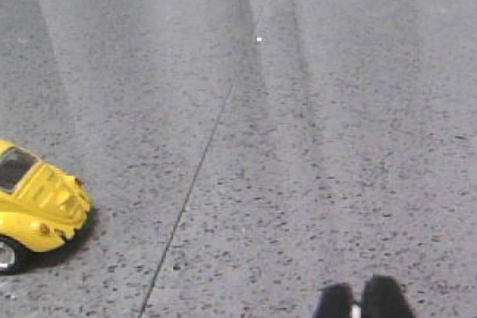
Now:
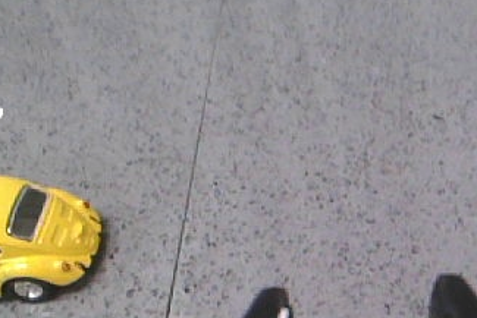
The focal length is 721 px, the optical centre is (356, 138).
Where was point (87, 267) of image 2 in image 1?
[68, 239]
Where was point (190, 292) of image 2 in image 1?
[179, 269]
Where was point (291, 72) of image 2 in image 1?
[307, 104]
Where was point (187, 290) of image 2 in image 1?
[176, 268]
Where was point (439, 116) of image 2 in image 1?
[462, 137]
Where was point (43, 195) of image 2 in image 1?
[32, 158]
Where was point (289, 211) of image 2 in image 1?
[297, 206]
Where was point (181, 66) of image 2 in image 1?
[195, 98]
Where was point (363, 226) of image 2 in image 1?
[378, 219]
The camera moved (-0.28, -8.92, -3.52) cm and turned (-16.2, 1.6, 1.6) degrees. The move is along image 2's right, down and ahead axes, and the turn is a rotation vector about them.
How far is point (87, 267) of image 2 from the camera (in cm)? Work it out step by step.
Match in image 1: (68, 239)
Lens distortion: small
Corrected for the turn = (68, 239) rotated by (16.2, -1.6, -1.6) degrees = (45, 42)
Parallax in y = 42 - 267 = -225 px
Pixels from centre = 42 - 138 = -96 px
Depth = (focal length * move down - pixels from centre * move ahead) / parallax = (721 * (-8.92) - (-96) * (-3.52)) / (-225) = (-6431.32 - 337.92) / (-225) = -6769.24 / (-225) = 30.1 cm
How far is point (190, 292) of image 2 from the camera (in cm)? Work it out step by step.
Match in image 1: (179, 269)
Lens distortion: small
Corrected for the turn = (179, 269) rotated by (16.2, -1.6, -1.6) degrees = (160, 69)
Parallax in y = 69 - 292 = -223 px
Pixels from centre = 69 - 138 = -69 px
Depth = (focal length * move down - pixels from centre * move ahead) / parallax = (721 * (-8.92) - (-69) * (-3.52)) / (-223) = (-6431.32 - 242.88) / (-223) = -6674.2 / (-223) = 29.9 cm
